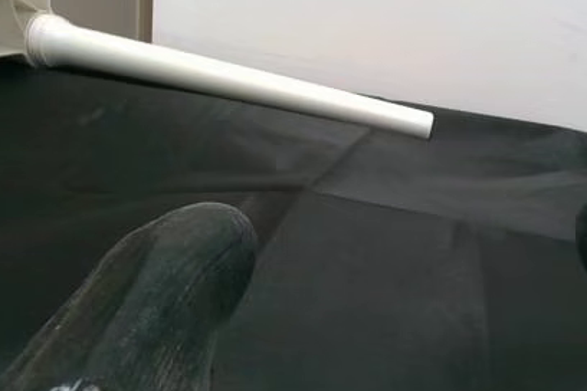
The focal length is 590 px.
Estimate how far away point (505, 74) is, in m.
0.57
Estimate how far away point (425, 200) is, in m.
0.35
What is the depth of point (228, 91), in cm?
49.8
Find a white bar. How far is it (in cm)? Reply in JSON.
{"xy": [56, 42], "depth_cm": 51.0}
